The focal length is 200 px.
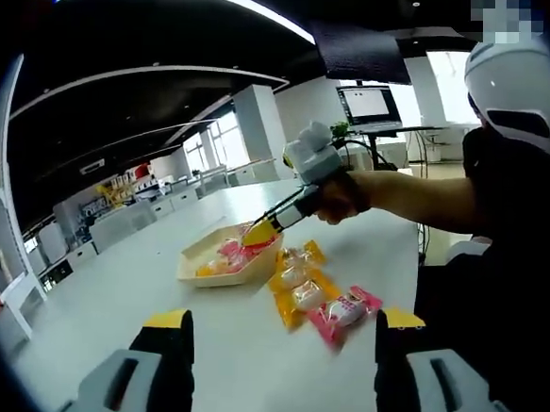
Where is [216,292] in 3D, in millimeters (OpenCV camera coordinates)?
(-91, 132, 275)

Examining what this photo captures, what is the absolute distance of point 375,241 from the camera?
286 mm

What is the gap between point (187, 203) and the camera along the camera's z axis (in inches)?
95.70

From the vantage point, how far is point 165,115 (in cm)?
396.2

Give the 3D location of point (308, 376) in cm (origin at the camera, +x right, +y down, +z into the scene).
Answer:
(2.6, 14.4, 12.0)

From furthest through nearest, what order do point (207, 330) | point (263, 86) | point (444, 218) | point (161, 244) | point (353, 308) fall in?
point (263, 86), point (161, 244), point (444, 218), point (207, 330), point (353, 308)

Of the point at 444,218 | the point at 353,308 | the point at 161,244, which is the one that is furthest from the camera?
the point at 161,244

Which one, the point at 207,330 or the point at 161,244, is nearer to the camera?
the point at 207,330

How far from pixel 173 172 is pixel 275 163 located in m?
3.701

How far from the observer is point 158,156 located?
577.3 cm

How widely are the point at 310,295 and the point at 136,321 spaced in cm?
29.0

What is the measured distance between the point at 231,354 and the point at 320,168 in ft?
0.820

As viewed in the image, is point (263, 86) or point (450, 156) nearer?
point (450, 156)

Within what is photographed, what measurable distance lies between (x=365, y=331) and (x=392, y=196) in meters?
0.203

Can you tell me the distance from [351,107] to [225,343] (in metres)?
1.011

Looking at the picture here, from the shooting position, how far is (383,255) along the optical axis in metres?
0.245

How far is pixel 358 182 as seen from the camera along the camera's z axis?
273 mm

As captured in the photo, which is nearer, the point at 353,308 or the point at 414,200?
the point at 353,308

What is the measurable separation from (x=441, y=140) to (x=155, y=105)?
605.3cm

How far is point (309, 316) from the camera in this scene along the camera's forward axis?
0.179 metres

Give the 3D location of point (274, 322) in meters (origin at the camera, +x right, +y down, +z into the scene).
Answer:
(-0.002, 0.130, 0.195)

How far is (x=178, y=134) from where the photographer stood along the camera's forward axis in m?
5.338

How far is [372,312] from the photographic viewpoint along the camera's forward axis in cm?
16.3
